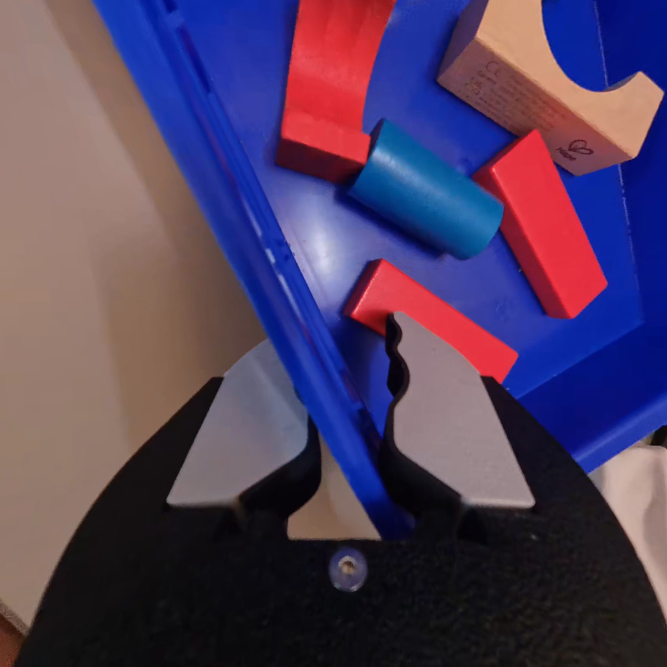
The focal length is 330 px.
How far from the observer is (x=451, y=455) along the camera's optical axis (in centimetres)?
6.8

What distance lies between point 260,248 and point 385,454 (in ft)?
0.17

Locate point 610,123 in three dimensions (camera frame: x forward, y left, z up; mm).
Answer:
(135, -118, 89)

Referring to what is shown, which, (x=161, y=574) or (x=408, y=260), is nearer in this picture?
(x=161, y=574)

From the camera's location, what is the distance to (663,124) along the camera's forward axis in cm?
15.0

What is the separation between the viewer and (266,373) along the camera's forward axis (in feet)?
0.31

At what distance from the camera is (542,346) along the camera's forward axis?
185 millimetres

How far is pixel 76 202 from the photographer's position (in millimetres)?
142

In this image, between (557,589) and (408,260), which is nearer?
(557,589)

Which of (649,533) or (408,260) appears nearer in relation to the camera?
(408,260)

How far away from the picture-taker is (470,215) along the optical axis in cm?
13.0

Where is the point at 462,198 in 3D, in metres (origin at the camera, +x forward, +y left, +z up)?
(0.128, -0.051, 0.053)

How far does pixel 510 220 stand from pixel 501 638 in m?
0.16

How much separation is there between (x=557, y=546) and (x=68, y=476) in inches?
8.61

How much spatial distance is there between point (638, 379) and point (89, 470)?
0.974 feet

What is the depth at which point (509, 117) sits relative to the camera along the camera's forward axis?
14.8cm

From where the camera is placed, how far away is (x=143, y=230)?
0.15 meters

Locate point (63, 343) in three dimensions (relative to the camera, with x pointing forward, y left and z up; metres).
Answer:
(0.157, 0.123, -0.005)

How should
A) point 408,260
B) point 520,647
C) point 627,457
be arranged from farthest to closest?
1. point 627,457
2. point 408,260
3. point 520,647

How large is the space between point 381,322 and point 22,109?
15.6 centimetres

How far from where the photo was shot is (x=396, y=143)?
121 mm

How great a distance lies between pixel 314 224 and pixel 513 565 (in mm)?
135

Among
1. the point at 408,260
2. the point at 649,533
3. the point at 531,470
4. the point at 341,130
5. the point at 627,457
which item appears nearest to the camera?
the point at 531,470
